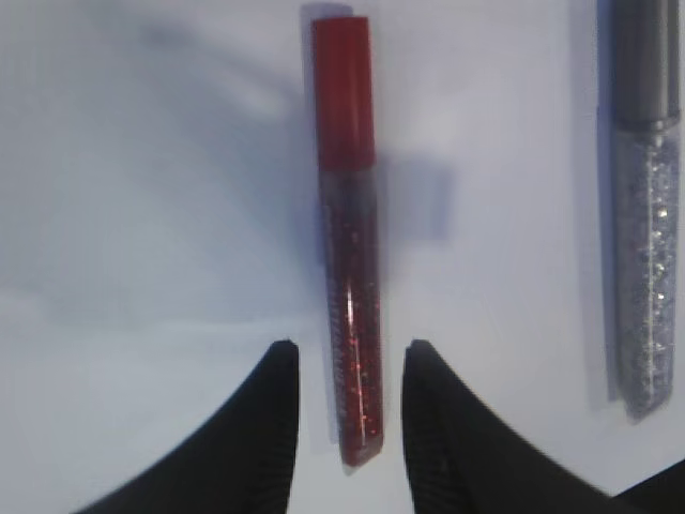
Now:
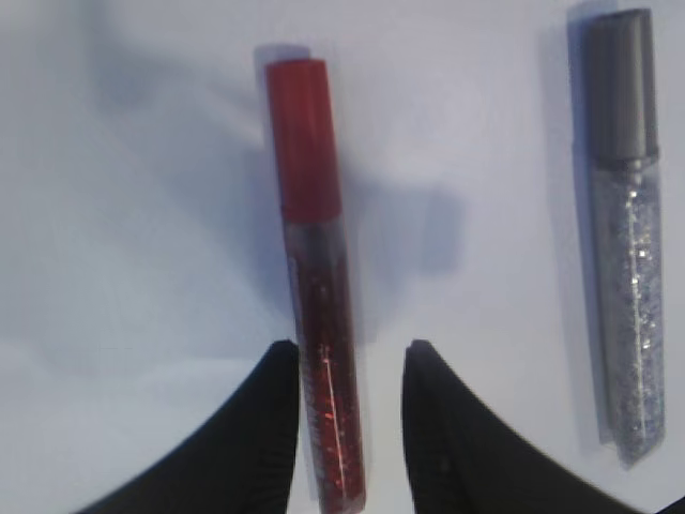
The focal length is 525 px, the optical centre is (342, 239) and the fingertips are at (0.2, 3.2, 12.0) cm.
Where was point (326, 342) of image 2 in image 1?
[354, 287]
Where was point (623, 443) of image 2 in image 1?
[631, 399]
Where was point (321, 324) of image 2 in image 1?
[350, 269]
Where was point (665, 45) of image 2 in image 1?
out of view
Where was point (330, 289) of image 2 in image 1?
[360, 236]
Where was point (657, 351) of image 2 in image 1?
[669, 308]
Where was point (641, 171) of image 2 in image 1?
[663, 132]
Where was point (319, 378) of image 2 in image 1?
[346, 320]
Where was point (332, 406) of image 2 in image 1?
[356, 348]
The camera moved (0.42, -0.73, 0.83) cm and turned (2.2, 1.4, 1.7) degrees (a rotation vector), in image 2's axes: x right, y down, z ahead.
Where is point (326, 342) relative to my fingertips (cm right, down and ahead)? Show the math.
Match in image 1: (354, 287)
Lens distortion: small
Without the rotation = (354, 287) rotated by (-2.2, -1.4, -1.7) degrees = (343, 307)
Shift in y = 307 - 342 = -35 px
Pixels from centre = 307 - 239 = 68 px
Depth = (focal length * move down - pixels from centre * move ahead) / shift = (525 * (-0.73) - 68 * 0.83) / (-35) = (-383.25 - 56.44) / (-35) = -439.69 / (-35) = 12.6 cm
Right of the camera = (x - centre x) * depth / focal length = (326 - 342) * 12.6 / 525 = -0.4 cm
Down from the camera = (y - centre y) * depth / focal length = (342 - 239) * 12.6 / 525 = 2.5 cm
From the fingertips = (right, down, depth) - fingertips = (-0.4, 2.5, 12.6) - (0.2, 3.2, 12.0) = (-0.6, -0.7, 0.6) cm
If I closed now, would that point be between the fingertips? maybe
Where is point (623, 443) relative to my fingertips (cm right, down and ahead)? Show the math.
Match in image 1: (631, 399)
Lens distortion: small
Without the rotation = (631, 399) rotated by (-2.2, -1.4, -1.7) degrees = (623, 411)
Shift in y = 411 - 443 = -32 px
Pixels from centre = 411 - 239 = 172 px
Depth = (focal length * move down - pixels from centre * move ahead) / shift = (525 * (-0.73) - 172 * 0.83) / (-32) = (-383.25 - 142.76) / (-32) = -526.01 / (-32) = 16.4 cm
Right of the camera = (x - centre x) * depth / focal length = (623 - 342) * 16.4 / 525 = 8.8 cm
Down from the camera = (y - centre y) * depth / focal length = (443 - 239) * 16.4 / 525 = 6.4 cm
From the fingertips = (right, down, depth) - fingertips = (8.8, 6.4, 16.4) - (0.2, 3.2, 12.0) = (8.6, 3.2, 4.4) cm
If I closed now, would that point be between the fingertips? no
